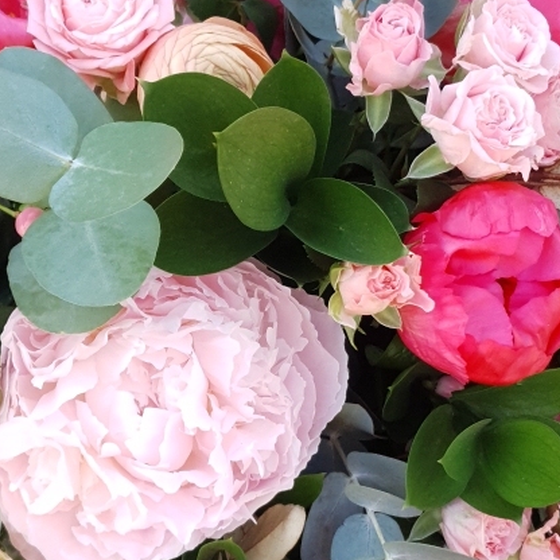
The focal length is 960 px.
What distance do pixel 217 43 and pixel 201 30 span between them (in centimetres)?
1

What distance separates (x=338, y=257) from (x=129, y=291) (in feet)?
0.39

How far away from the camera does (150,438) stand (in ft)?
1.61

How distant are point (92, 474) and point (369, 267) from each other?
18 cm

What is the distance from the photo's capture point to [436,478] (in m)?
0.57

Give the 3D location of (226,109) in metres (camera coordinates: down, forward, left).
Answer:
(-0.09, 0.51, 0.03)

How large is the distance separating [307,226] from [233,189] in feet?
0.19

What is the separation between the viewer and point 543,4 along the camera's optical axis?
0.56 m

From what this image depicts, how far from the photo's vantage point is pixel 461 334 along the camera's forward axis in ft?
1.60

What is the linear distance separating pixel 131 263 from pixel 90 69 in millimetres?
153

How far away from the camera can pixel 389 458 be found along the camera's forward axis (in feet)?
2.06

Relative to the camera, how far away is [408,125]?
25.5 inches

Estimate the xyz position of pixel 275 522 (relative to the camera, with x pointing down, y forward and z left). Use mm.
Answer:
(151, 590, 3)

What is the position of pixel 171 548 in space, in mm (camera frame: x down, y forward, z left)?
(144, 508, 58)

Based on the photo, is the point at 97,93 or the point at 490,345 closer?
the point at 490,345

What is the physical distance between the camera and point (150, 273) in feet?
1.75

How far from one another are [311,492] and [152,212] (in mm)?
229

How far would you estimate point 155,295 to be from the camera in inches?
20.7

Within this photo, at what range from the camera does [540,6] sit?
0.56m

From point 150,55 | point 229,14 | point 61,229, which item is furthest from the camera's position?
point 229,14

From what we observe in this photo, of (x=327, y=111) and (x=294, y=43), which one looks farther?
(x=294, y=43)

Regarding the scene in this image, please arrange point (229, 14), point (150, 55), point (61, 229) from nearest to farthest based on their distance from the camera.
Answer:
point (61, 229)
point (150, 55)
point (229, 14)
